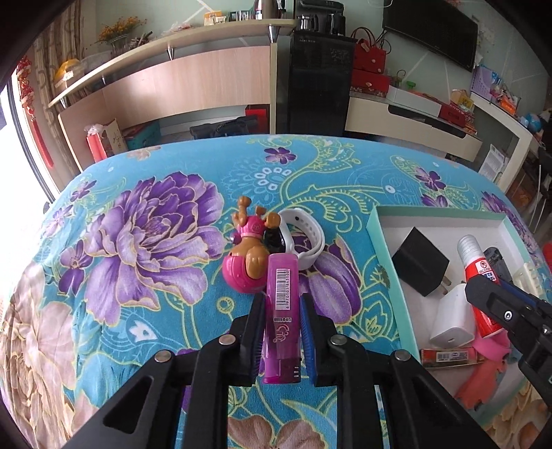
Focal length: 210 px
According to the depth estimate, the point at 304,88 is 899 millimeters from the camera.
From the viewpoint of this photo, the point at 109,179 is 268 millimeters away.
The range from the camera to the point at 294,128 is 1094 millimeters.
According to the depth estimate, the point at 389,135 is 1113 millimeters from the camera.
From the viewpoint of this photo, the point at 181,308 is 153 millimeters away.
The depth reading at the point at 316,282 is 175 millimeters.
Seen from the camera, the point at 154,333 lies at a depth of 136 millimeters.
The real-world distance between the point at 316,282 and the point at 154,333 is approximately 141 millimeters.
